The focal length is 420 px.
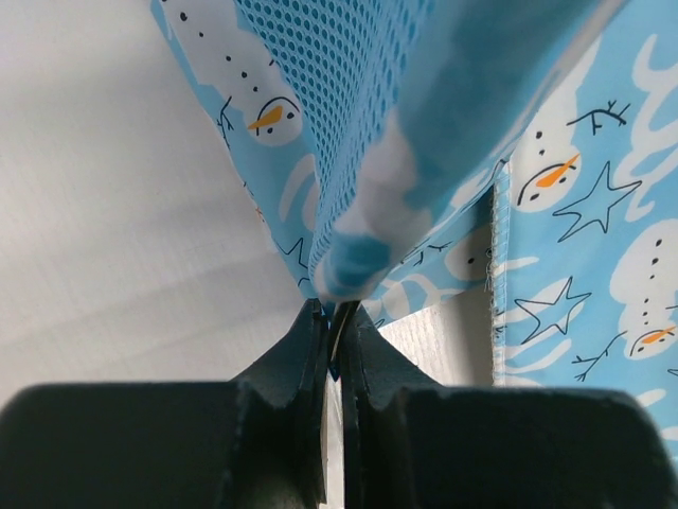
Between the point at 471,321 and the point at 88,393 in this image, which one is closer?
the point at 88,393

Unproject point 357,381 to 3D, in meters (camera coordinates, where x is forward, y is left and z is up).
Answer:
(0.078, -0.004, -0.021)

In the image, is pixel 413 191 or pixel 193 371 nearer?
pixel 413 191

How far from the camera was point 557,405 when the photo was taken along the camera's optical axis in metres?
0.03

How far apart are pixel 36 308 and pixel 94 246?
34 mm

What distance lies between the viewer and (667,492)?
28 mm

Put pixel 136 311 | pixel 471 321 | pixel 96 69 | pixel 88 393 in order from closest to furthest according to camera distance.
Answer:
pixel 88 393 < pixel 96 69 < pixel 136 311 < pixel 471 321

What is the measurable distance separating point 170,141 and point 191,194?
0.02 m

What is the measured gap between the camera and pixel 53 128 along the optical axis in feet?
0.49

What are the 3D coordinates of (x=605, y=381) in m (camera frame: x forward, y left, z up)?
(0.200, -0.132, -0.055)

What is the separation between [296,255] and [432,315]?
70 mm

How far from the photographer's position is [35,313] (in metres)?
0.17

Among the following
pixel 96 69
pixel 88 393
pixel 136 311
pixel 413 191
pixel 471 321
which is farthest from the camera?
pixel 471 321

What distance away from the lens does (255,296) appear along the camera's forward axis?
18.0 centimetres

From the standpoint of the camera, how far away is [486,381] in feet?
0.66

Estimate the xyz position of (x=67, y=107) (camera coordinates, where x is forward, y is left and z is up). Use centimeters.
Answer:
(15.1, 9.8, 5.9)

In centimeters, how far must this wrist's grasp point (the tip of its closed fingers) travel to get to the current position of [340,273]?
4.7

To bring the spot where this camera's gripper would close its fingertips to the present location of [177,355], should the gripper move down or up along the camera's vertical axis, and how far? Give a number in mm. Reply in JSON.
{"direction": "down", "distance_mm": 21}

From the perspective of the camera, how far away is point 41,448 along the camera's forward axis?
3.0 centimetres

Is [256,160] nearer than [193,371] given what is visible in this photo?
Yes

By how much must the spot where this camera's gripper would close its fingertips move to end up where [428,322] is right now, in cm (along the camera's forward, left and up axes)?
(4.2, -4.4, -0.8)

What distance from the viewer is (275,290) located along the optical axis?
180 mm

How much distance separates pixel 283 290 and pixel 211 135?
69 millimetres

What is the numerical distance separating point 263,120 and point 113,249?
7.9 cm

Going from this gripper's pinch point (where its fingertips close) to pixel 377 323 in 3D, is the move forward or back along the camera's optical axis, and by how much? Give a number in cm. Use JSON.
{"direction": "forward", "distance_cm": 3.4}

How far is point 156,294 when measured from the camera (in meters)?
0.17
